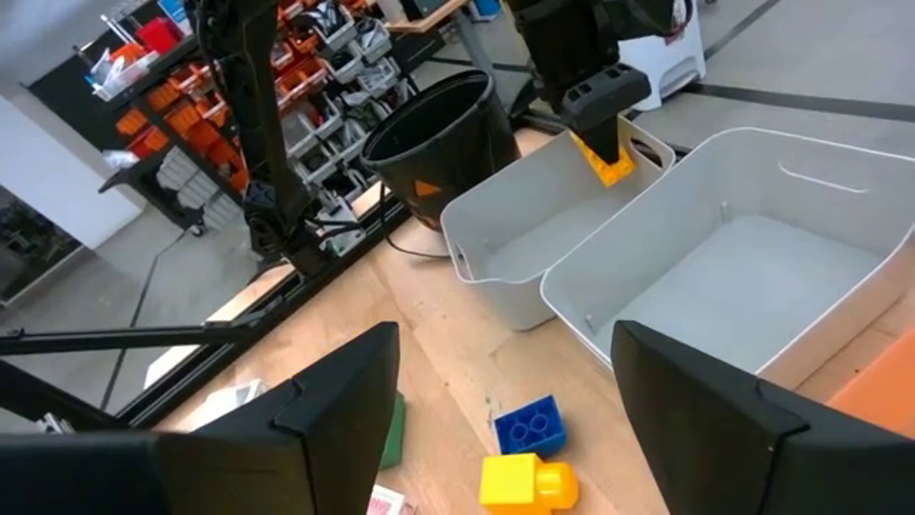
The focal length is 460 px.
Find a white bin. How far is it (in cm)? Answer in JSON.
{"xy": [754, 258], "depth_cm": 34.3}
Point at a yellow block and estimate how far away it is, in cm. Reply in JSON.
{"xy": [529, 487], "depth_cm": 28.4}
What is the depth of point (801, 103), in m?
1.622
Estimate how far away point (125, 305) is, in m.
3.658
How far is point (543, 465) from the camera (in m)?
0.294
